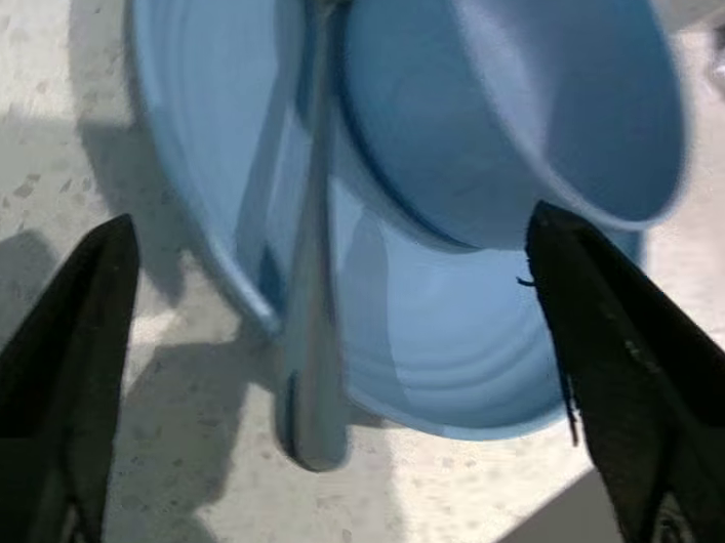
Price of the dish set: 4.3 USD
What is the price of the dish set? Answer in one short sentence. The dish set costs 4.3 USD.
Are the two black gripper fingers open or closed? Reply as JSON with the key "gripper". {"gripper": "open"}
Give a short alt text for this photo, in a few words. Blue dishes and a metal utensil between gripper fingers
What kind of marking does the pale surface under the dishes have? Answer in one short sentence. The pale surface is speckled with small darker flecks.
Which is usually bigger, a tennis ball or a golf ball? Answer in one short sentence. A tennis ball is bigger than a golf ball.
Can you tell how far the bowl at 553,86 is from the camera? about 254 millimeters
